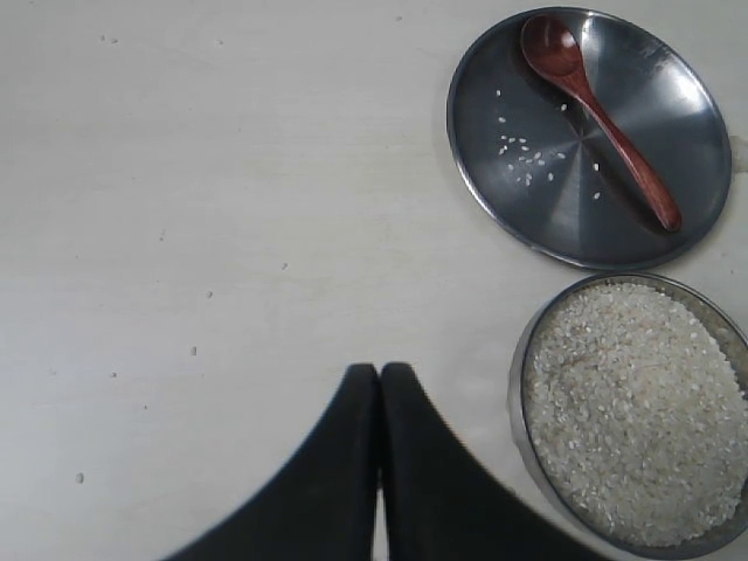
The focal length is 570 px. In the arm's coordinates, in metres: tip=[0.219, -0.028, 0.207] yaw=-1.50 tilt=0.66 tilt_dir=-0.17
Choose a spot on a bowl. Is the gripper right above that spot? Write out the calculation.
Bowl: at (514, 399)
Where the gripper would land: (303, 414)
Gap right in the picture ≈ 0.102 m
Gap up in the picture ≈ 0.008 m
Picture right, in the arm's axes = (cos(yaw), sin(yaw)) = (cos(-1.50), sin(-1.50)) = (0.071, -0.997)
Picture up, in the arm's axes = (-sin(yaw), cos(yaw)) = (0.997, 0.071)
Move = gap right × picture right + gap up × picture up = 0.102 × (0.071, -0.997) + 0.008 × (0.997, 0.071) = (0.015, -0.101) m
Goal = tip + move = (0.219, -0.028) + (0.015, -0.101) = (0.234, -0.129) m
Length of the move = √(0.015² + (-0.101)²) = 0.102 m
Lined up (within 0.02 m)? 0.102 ≥ 0.02, so no
